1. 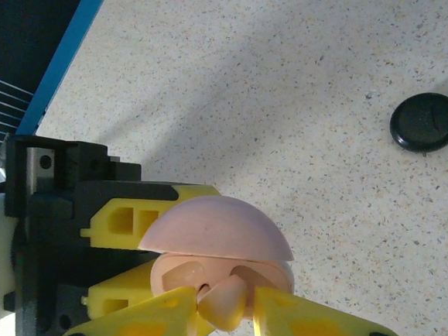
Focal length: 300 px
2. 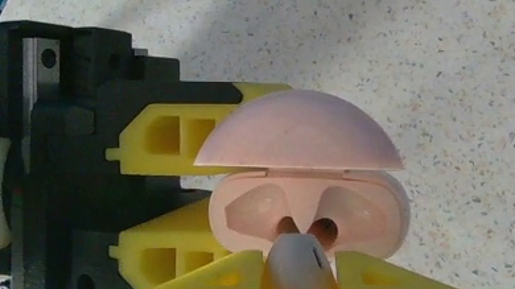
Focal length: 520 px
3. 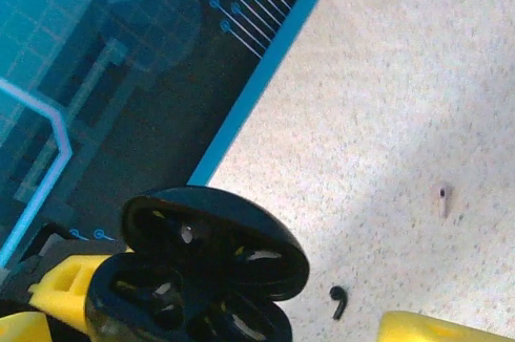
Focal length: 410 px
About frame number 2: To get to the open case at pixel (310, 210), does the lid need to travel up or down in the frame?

Down.

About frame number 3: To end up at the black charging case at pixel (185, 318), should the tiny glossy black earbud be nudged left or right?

Left.

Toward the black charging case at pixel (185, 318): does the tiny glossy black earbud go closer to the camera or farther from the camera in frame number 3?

Closer.

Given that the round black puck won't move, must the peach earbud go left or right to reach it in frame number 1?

Right.

